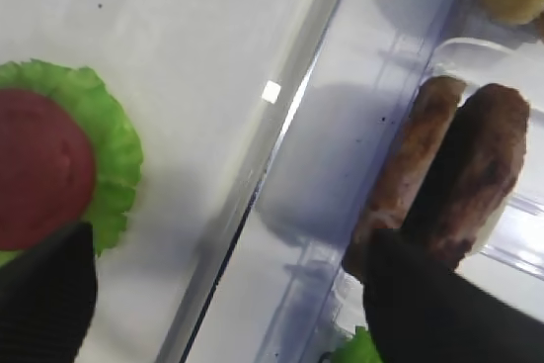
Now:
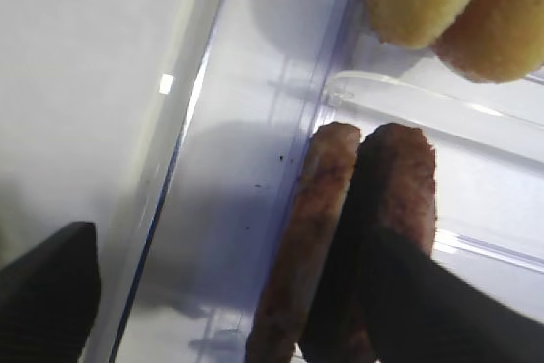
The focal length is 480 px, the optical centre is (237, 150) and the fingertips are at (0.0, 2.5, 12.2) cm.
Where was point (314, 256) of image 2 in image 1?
[419, 168]
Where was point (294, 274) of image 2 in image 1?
[400, 180]
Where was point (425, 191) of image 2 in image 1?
[517, 130]
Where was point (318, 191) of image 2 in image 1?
[427, 118]
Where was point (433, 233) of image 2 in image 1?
[521, 164]
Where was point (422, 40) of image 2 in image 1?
[527, 12]
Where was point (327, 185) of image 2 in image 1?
[435, 115]
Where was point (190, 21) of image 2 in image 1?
out of view
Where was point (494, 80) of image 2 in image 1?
out of view
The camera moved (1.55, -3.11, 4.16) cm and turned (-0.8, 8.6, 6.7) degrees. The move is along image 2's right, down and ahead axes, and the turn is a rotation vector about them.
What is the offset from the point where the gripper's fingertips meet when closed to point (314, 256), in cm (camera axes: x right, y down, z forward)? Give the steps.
Match in image 1: (419, 168)
Lens distortion: small
Corrected for the turn = (419, 168) rotated by (0.8, -8.6, -6.7) degrees = (341, 144)
Disparity in y = 144 − 256 = -112 px
Pixels from centre = 144 − 150 = -6 px
Depth = (focal length × move down − pixels from centre × move ahead) / disparity = (480 × (-3.11) − (-6) × 4.16) / (-112) = (-1492.8 − (-24.96)) / (-112) = -1467.84 / (-112) = 13.1 cm
Right of the camera = (x − centre x) × depth / focal length = (314 − 237) × 13.1 / 480 = 2.1 cm
Down from the camera = (y − centre y) × depth / focal length = (256 − 150) × 13.1 / 480 = 2.9 cm
Offset = (right, down, depth) − fingertips = (2.1, 2.9, 13.1) − (0.0, 2.5, 12.2) = (2.1, 0.4, 0.9) cm
Between the fingers? maybe
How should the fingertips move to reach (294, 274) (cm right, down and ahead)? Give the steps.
Match in image 1: (400, 180)
Lens distortion: small
Corrected for the turn = (400, 180) rotated by (0.8, -8.6, -6.7) degrees = (325, 158)
Disparity in y = 158 − 274 = -116 px
Pixels from centre = 158 − 150 = 8 px
Depth = (focal length × move down − pixels from centre × move ahead) / disparity = (480 × (-3.11) − 8 × 4.16) / (-116) = (-1492.8 − 33.28) / (-116) = -1526.08 / (-116) = 13.2 cm
Right of the camera = (x − centre x) × depth / focal length = (294 − 237) × 13.2 / 480 = 1.6 cm
Down from the camera = (y − centre y) × depth / focal length = (274 − 150) × 13.2 / 480 = 3.4 cm
Offset = (right, down, depth) − fingertips = (1.6, 3.4, 13.2) − (0.0, 2.5, 12.2) = (1.6, 0.9, 1.0) cm
Between the fingers? maybe
